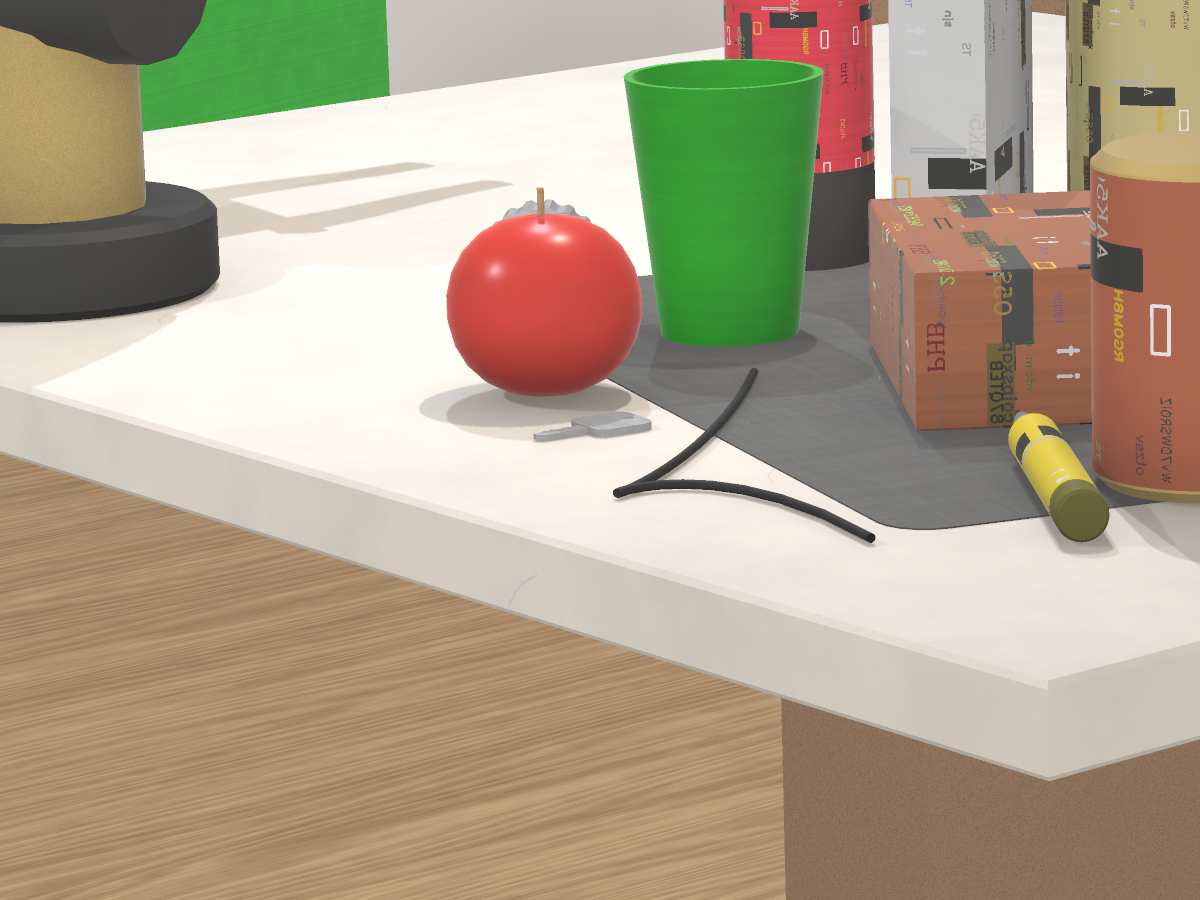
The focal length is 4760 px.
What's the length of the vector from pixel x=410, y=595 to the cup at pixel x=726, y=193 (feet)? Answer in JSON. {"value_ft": 11.1}
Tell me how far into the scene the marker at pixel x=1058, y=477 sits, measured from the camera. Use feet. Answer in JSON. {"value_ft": 4.9}
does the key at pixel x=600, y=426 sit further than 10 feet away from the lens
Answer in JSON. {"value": false}
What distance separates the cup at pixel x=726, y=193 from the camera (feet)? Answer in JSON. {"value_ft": 5.8}
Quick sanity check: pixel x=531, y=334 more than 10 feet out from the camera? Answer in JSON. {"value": false}
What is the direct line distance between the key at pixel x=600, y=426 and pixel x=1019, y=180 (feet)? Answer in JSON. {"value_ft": 1.0}
